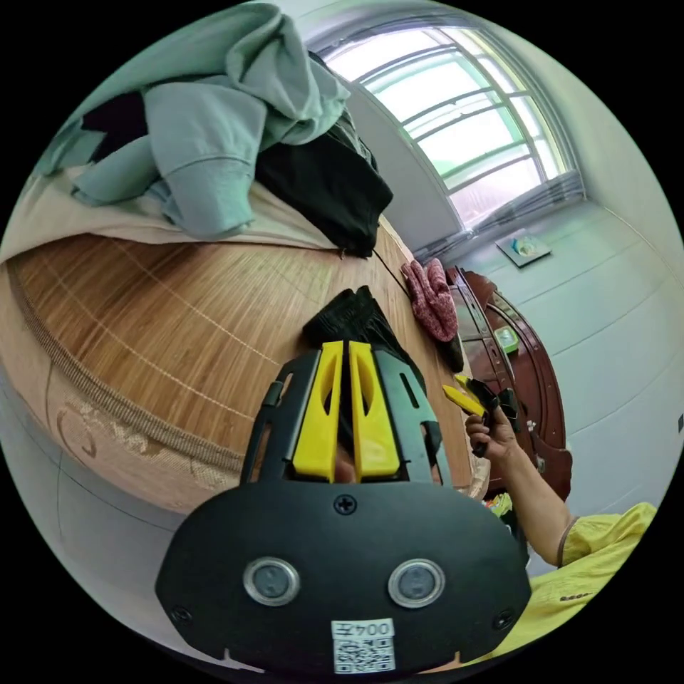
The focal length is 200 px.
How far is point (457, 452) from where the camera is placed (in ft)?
2.10

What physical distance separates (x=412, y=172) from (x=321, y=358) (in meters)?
2.42

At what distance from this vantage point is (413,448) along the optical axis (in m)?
0.07

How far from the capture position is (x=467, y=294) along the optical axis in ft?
5.30

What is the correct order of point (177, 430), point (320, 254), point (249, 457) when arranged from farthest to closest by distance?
1. point (320, 254)
2. point (177, 430)
3. point (249, 457)

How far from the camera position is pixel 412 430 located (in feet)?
0.23

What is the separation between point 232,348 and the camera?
184 mm

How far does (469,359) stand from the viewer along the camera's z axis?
1.22 meters

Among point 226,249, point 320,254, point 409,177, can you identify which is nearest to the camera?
point 226,249

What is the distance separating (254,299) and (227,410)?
0.451 ft

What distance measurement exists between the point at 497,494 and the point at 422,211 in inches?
101.70

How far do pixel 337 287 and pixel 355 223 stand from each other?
200 mm

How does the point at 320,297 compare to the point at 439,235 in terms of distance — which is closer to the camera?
the point at 320,297

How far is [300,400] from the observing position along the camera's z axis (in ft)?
0.27

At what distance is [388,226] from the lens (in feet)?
4.42

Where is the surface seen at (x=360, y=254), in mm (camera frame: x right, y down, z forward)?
(45, -283, 578)

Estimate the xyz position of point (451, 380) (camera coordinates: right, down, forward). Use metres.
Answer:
(0.557, 0.178, 0.969)

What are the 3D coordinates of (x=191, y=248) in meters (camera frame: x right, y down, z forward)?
(-0.181, -0.115, 0.176)

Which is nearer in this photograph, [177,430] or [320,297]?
[177,430]

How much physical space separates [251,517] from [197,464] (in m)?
0.13

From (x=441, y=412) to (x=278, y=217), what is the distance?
73.7cm

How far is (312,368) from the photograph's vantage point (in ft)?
0.32

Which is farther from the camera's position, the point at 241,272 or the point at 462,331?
the point at 462,331
